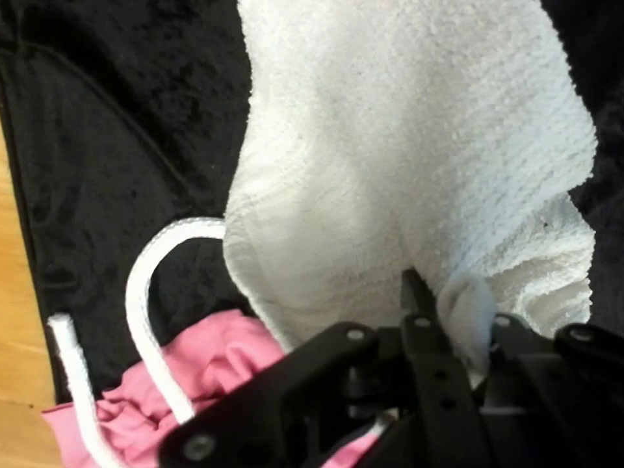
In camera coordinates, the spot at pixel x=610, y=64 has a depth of 24.0 centimeters.
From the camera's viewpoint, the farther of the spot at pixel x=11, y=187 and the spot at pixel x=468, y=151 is the spot at pixel x=11, y=187.
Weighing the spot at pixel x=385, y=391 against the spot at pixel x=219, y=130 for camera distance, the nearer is the spot at pixel x=385, y=391.
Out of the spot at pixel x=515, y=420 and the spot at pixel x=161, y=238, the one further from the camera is the spot at pixel x=161, y=238.
